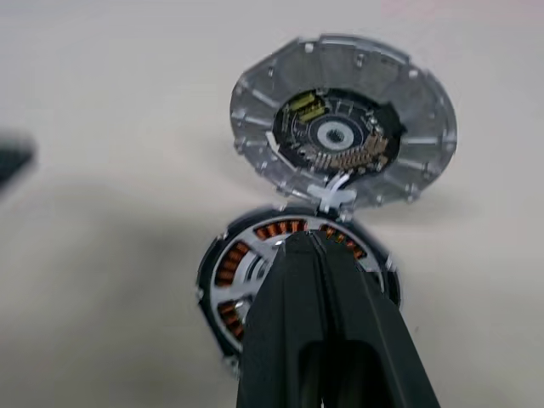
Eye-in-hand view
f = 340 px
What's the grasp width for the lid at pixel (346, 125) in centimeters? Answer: 9.2
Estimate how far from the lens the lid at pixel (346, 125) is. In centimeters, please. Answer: 14.4
